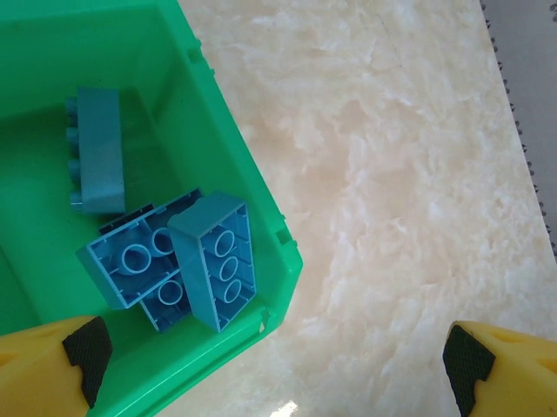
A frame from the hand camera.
How far apart sideways are the gripper tips and the green bin at 136,47, and in what direction? Report lengths in cm. Positive means right. -> -7.1
Compute the displacement from the fingertips to the blue lego at 93,134 in the end-effector frame. Report lengths in cm. Use signs: + is right and down and forward. -> -8.8, -3.3, 9.5
So is the blue block at 210,234 left of the fingers, or right of them? -> left
How far does the hand have to reach forward to get level with the green bin at 136,47? Report lengths in cm. -> 12.2
Vertically, in the gripper's view, how far is the green bin at 136,47 from the jaws' center line? Report lengths in cm. Count down as positive. -> -7.1
